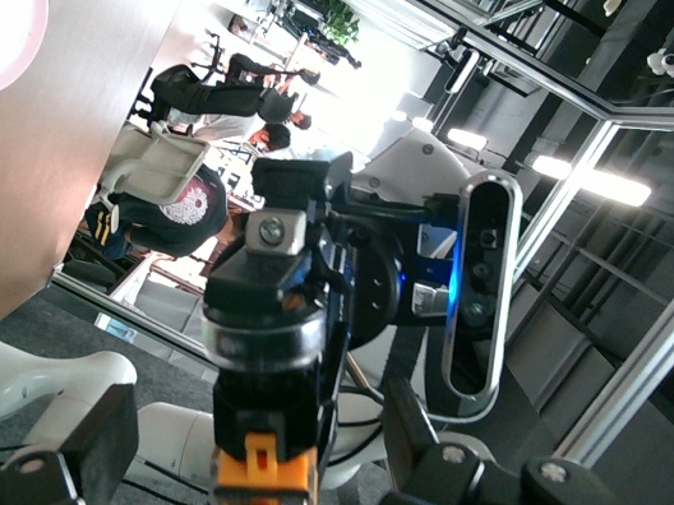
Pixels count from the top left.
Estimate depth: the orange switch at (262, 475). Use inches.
~5.3 inches
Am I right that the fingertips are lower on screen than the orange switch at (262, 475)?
No
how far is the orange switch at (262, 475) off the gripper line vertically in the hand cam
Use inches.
Down 0.3 inches
